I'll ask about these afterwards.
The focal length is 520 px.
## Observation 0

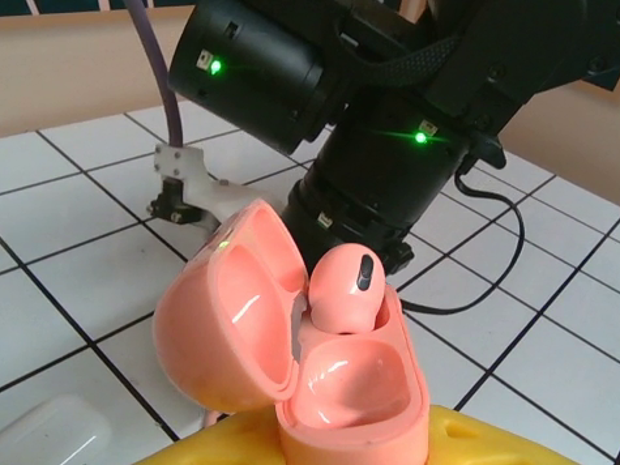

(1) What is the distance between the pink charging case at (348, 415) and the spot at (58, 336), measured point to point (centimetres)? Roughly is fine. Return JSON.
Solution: {"result_cm": 33}
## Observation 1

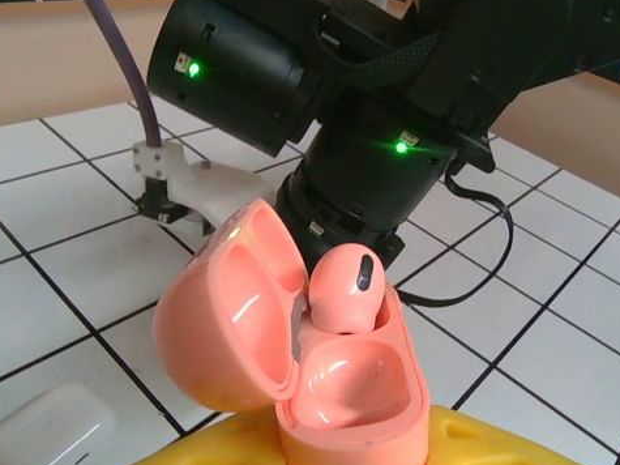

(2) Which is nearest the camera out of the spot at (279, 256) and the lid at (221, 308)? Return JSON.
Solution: {"result": "lid at (221, 308)"}
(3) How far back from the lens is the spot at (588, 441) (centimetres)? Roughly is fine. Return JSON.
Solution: {"result_cm": 33}
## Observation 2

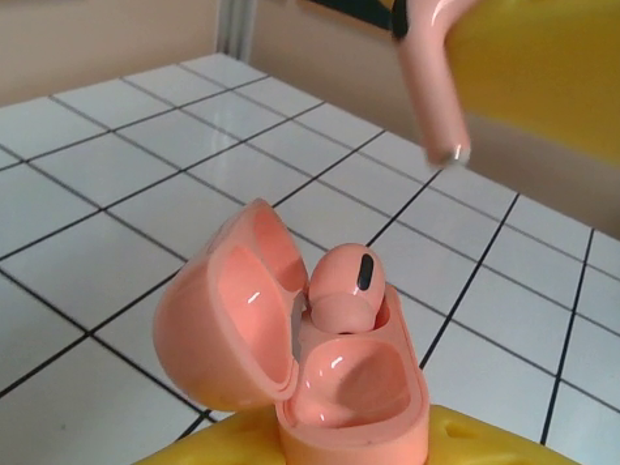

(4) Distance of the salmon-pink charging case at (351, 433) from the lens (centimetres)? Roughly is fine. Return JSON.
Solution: {"result_cm": 7}
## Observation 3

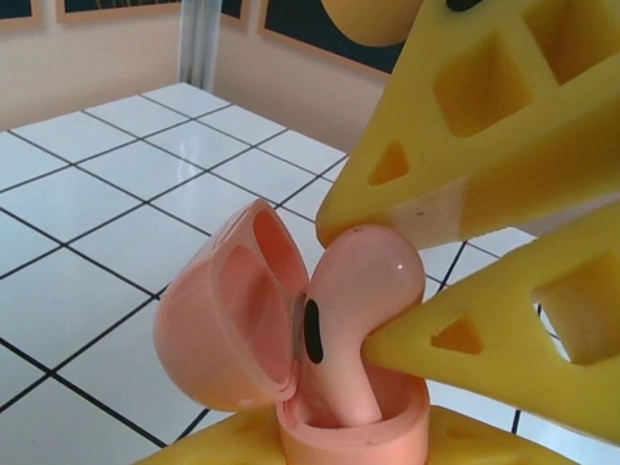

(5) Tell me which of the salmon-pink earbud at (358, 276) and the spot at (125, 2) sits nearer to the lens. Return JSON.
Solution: {"result": "salmon-pink earbud at (358, 276)"}
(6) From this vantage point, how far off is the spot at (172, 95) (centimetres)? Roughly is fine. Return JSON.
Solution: {"result_cm": 77}
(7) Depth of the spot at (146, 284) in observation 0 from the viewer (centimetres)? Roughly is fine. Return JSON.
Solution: {"result_cm": 40}
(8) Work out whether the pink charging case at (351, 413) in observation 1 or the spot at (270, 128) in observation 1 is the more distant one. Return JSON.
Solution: {"result": "spot at (270, 128) in observation 1"}
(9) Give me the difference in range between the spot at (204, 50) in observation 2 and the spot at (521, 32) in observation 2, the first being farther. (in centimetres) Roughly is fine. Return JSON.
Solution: {"result_cm": 76}
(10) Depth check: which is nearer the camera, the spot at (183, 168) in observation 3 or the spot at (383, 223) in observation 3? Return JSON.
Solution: {"result": "spot at (383, 223) in observation 3"}
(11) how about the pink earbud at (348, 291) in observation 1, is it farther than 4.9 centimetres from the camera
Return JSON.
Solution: {"result": true}
